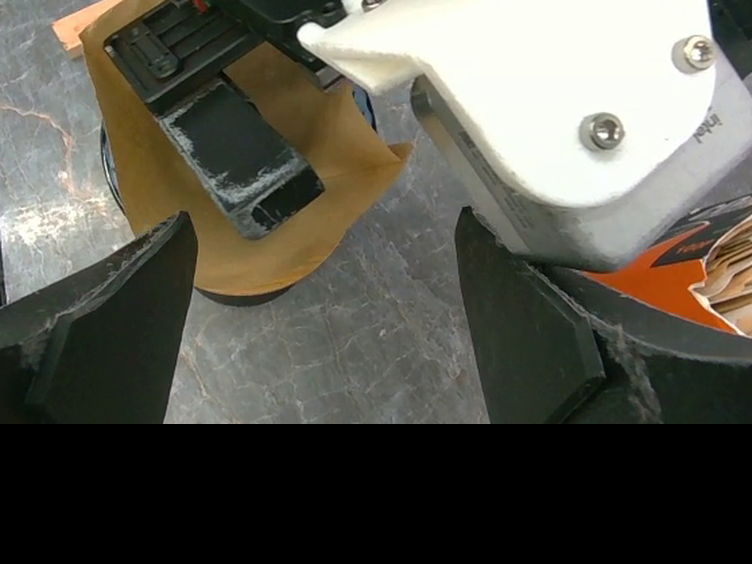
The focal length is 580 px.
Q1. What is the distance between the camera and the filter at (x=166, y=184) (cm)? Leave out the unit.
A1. 19.0

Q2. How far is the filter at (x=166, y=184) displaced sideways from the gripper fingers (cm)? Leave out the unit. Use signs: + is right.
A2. -5.2

